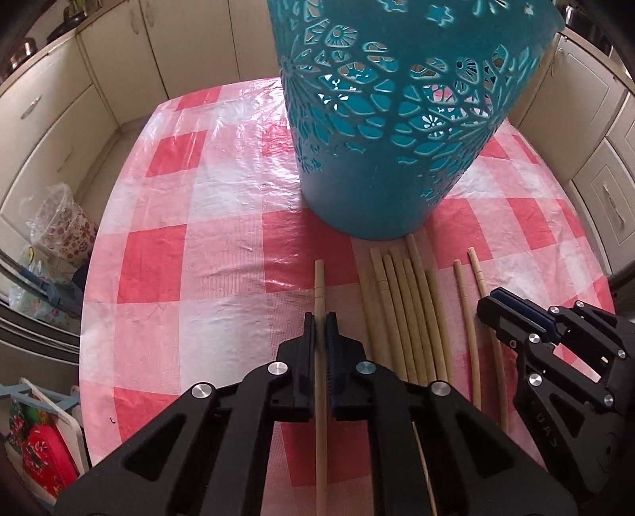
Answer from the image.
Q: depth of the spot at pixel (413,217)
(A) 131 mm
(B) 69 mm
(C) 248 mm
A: A
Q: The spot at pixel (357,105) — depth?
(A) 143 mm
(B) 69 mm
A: B
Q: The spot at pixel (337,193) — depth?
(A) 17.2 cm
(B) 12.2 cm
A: B
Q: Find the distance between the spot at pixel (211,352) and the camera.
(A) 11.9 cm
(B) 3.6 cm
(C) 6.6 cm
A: A
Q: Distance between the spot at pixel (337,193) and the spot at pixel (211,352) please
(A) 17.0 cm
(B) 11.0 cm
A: B
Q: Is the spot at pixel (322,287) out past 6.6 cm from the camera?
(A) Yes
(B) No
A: A
